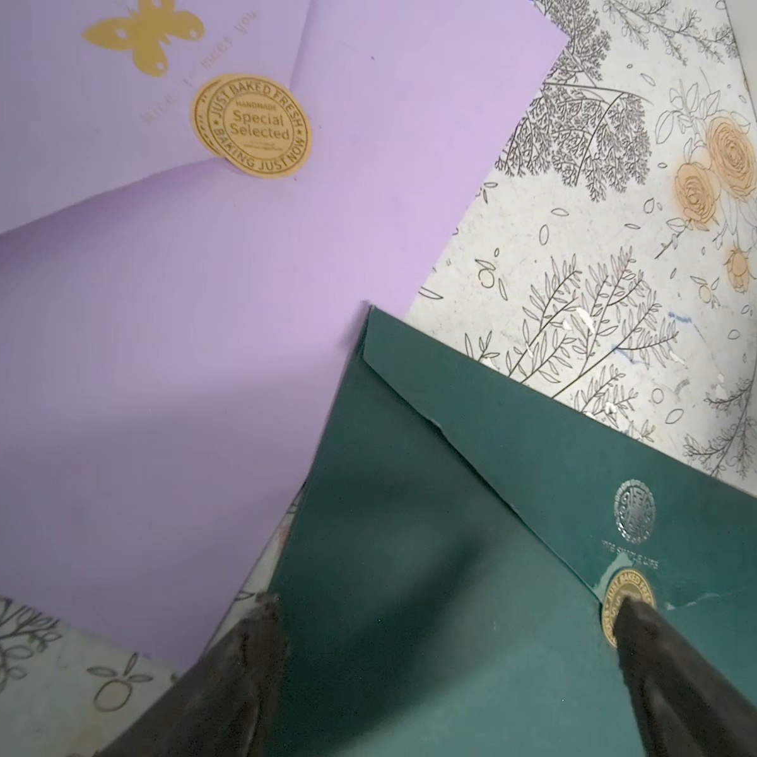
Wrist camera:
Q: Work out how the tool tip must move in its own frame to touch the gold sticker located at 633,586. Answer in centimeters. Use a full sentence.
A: In the end effector's own frame, reaching the gold sticker located at 633,586 takes a move of 6.5 cm right, 3.6 cm down and 3.8 cm forward.
